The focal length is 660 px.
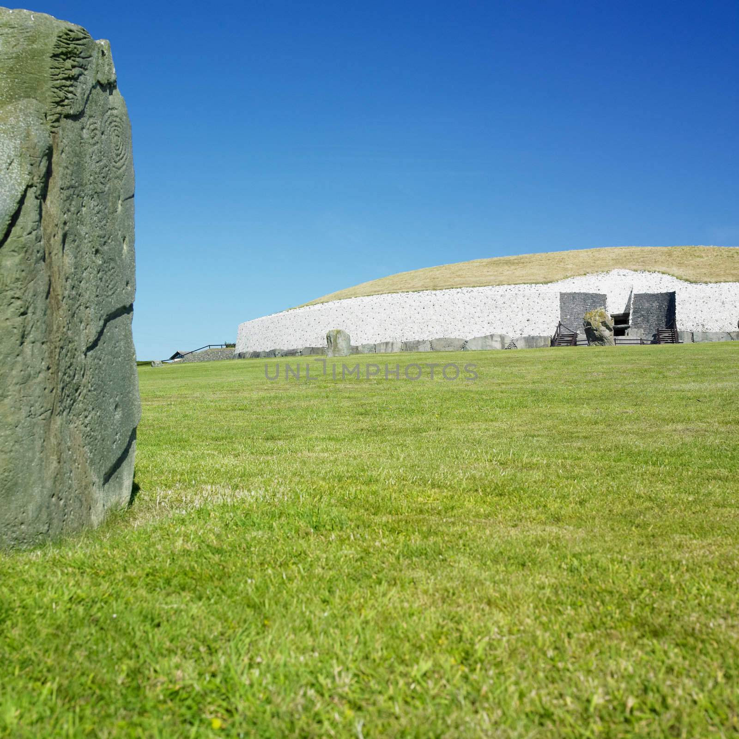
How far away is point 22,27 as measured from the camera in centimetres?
446

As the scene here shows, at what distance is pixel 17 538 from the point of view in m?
4.26

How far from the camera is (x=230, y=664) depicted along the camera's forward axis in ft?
9.46

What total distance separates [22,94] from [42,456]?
7.91 feet

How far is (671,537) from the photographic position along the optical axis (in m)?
4.55

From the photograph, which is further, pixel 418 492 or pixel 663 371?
pixel 663 371

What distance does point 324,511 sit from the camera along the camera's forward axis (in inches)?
206

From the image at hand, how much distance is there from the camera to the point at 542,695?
2656mm

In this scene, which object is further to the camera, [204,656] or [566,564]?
[566,564]

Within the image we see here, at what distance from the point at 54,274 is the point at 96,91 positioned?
154cm

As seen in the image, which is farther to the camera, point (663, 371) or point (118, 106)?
point (663, 371)

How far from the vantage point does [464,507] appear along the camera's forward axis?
542 cm

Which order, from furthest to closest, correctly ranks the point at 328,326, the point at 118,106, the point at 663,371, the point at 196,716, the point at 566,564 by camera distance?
1. the point at 328,326
2. the point at 663,371
3. the point at 118,106
4. the point at 566,564
5. the point at 196,716

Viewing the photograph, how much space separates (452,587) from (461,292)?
55165 millimetres

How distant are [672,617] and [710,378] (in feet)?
51.1

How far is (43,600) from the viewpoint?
3.54 metres

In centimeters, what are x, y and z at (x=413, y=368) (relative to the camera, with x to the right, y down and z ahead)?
(171, -4, 2553)

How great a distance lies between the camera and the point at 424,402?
1415 cm

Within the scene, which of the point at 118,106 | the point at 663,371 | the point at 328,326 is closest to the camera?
the point at 118,106

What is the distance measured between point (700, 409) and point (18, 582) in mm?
11014

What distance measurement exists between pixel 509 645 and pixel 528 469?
4068 millimetres

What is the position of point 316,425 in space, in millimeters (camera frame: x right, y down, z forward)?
(-915, 963, 11375)

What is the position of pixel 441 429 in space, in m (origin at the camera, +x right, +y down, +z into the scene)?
(1.15, 0.95, 10.45)
